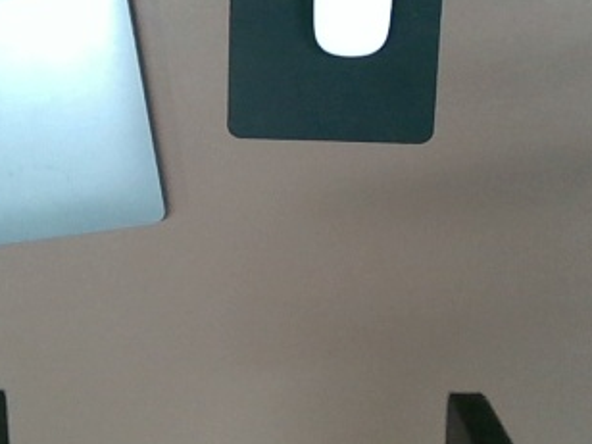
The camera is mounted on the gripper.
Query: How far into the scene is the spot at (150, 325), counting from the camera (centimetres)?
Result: 63.7 centimetres.
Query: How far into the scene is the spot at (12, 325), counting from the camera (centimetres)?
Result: 63.4 centimetres.
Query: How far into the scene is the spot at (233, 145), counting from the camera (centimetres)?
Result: 59.6 centimetres.
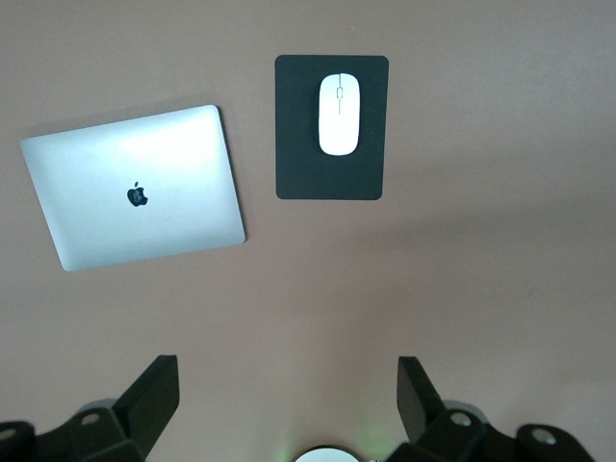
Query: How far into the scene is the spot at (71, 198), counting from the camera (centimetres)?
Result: 57.6 centimetres.
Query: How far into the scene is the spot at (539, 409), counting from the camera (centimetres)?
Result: 67.7 centimetres.
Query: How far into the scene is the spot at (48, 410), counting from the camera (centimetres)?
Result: 67.5 centimetres.
